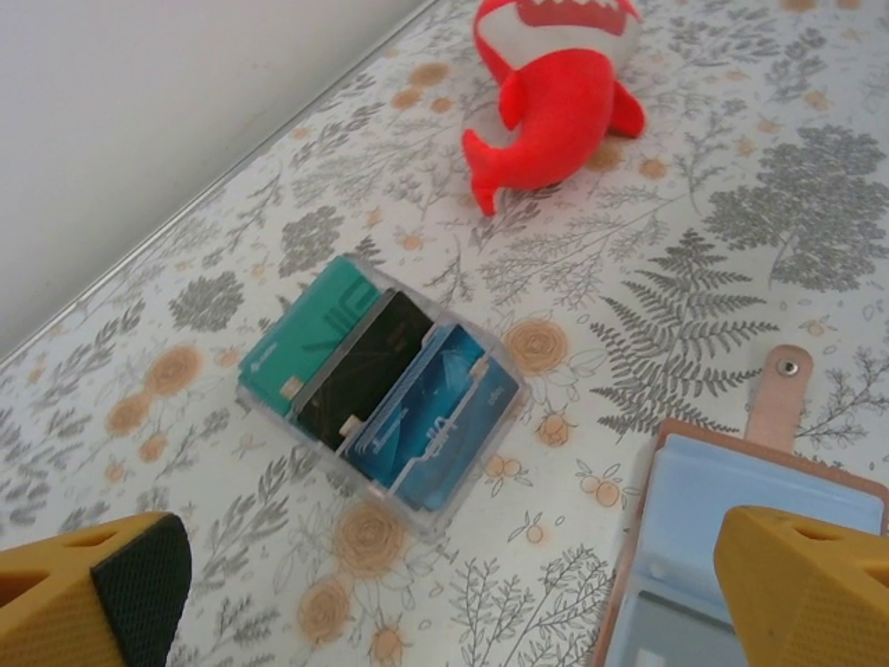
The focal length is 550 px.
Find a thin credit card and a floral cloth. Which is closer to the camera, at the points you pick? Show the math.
Thin credit card: pixel (363, 375), depth ≈ 28.9 cm
Floral cloth: pixel (714, 239), depth ≈ 35.9 cm
Depths: 28.9 < 35.9
Closer to the camera: thin credit card
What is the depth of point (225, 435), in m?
0.347
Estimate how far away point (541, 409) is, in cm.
31.7
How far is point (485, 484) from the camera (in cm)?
29.8
